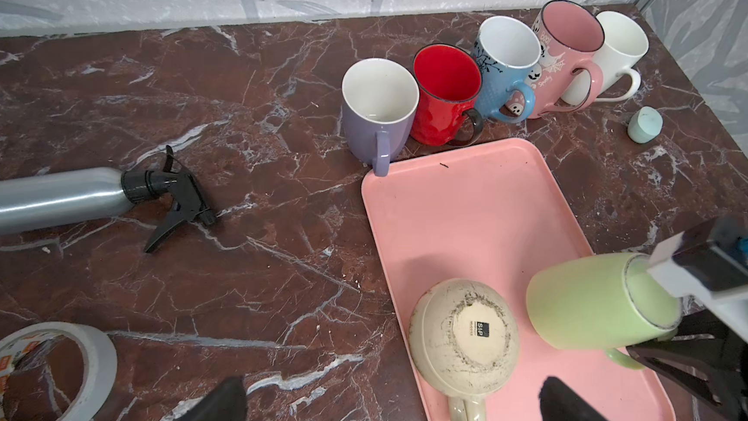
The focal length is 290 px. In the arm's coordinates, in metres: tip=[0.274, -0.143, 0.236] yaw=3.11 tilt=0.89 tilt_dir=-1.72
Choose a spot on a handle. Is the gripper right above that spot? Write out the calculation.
Handle: at (468, 419)
Where the gripper would land: (360, 377)
Gap right in the image: about 0.090 m
Gap up in the image: about -0.029 m
Image right, in the arm's axes = (cos(yaw), sin(yaw)) = (cos(3.11), sin(3.11)) = (-1.000, 0.032)
Image up, in the arm's axes = (-sin(yaw), cos(yaw)) = (-0.032, -1.000)
Move = gap right * image right + gap up * image up = 0.090 * (-1.000, 0.032) + (-0.029) * (-0.032, -1.000) = (-0.089, 0.032) m
New position = tip + move = (0.274, -0.143) + (-0.089, 0.032) = (0.185, -0.111) m
Distance to move = sqrt((-0.089)^2 + 0.032^2) = 0.095 m
Lined up (within 0.02 m)? 0.095 >= 0.02, so no
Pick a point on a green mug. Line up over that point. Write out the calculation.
Green mug: at (598, 305)
Where the gripper would land: (360, 377)
Gap right in the image: about 0.200 m
Gap up in the image: about 0.054 m
Image right, in the arm's axes = (cos(yaw), sin(yaw)) = (cos(3.11), sin(3.11)) = (-1.000, 0.032)
Image up, in the arm's axes = (-sin(yaw), cos(yaw)) = (-0.032, -1.000)
Move = gap right * image right + gap up * image up = 0.200 * (-1.000, 0.032) + 0.054 * (-0.032, -1.000) = (-0.202, -0.048) m
New position = tip + move = (0.274, -0.143) + (-0.202, -0.048) = (0.072, -0.191) m
Distance to move = sqrt((-0.202)^2 + (-0.048)^2) = 0.208 m
Lined up before moving (within 0.02 m)? 0.208 >= 0.02, so no
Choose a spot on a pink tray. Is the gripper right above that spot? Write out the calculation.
Pink tray: at (477, 218)
Where the gripper would land: (360, 377)
Gap right in the image: about 0.146 m
Gap up in the image: about 0.176 m
Image right, in the arm's axes = (cos(yaw), sin(yaw)) = (cos(3.11), sin(3.11)) = (-1.000, 0.032)
Image up, in the arm's axes = (-sin(yaw), cos(yaw)) = (-0.032, -1.000)
Move = gap right * image right + gap up * image up = 0.146 * (-1.000, 0.032) + 0.176 * (-0.032, -1.000) = (-0.152, -0.171) m
New position = tip + move = (0.274, -0.143) + (-0.152, -0.171) = (0.122, -0.314) m
Distance to move = sqrt((-0.152)^2 + (-0.171)^2) = 0.229 m
Lined up (within 0.02 m)? 0.229 >= 0.02, so no
